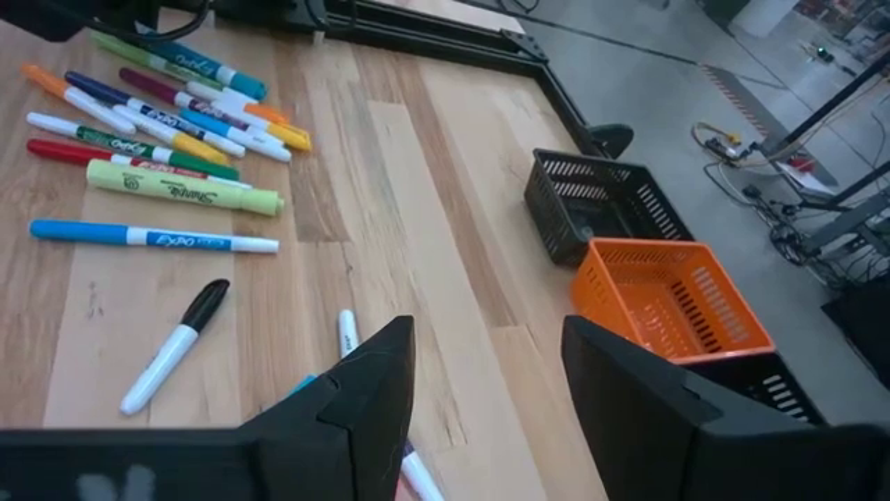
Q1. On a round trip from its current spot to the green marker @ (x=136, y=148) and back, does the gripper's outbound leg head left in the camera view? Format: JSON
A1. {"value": "yes"}

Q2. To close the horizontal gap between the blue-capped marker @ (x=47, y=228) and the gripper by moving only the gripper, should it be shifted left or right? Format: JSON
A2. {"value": "left"}

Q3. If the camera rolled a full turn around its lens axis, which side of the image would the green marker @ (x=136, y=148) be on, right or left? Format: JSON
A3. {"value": "left"}

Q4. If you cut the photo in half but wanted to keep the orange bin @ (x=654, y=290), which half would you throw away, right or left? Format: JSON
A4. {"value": "left"}

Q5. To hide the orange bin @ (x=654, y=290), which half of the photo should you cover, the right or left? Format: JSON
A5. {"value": "right"}

